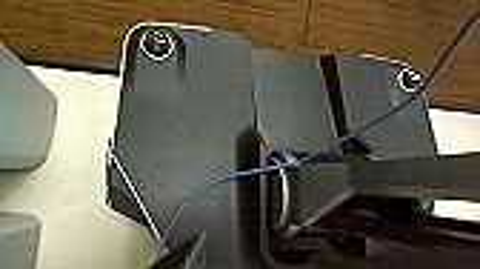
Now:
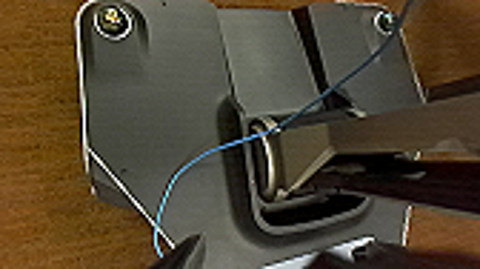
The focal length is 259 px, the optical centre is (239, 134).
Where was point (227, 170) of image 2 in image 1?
[240, 197]
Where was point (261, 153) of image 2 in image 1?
[277, 185]
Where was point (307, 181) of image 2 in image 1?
[321, 219]
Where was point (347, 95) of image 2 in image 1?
[365, 143]
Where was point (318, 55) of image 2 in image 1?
[341, 101]
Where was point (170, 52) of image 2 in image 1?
[203, 78]
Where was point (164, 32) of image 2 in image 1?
[201, 60]
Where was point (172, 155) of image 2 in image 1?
[190, 175]
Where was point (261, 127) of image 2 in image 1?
[280, 160]
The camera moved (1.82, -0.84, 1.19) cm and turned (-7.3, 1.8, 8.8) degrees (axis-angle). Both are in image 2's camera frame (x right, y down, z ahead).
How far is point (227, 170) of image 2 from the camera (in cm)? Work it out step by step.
Same point in image 1: (240, 197)
Lens distortion: small
Without the rotation = (240, 197) rotated by (7.3, -1.8, -8.8) degrees = (239, 163)
Parallax in x = 239 - 227 = 12 px
Pixels from centre = 239 - 239 = 0 px
Depth = (focal length · move right - pixels from centre · move ahead) / parallax = (259 · 1.82 - 0 · 1.19) / 12 = (471.38 - 0) / 12 = 471.38 / 12 = 39.3 cm
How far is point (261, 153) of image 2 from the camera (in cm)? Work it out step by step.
Same point in image 1: (277, 185)
Lens distortion: small
Without the rotation = (277, 185) rotated by (7.3, -1.8, -8.8) degrees = (273, 146)
Parallax in x = 273 - 261 = 12 px
Pixels from centre = 273 - 239 = 34 px
Depth = (focal length · move right - pixels from centre · move ahead) / parallax = (259 · 1.82 - 34 · 1.19) / 12 = (471.38 - 40.46) / 12 = 430.92 / 12 = 35.9 cm
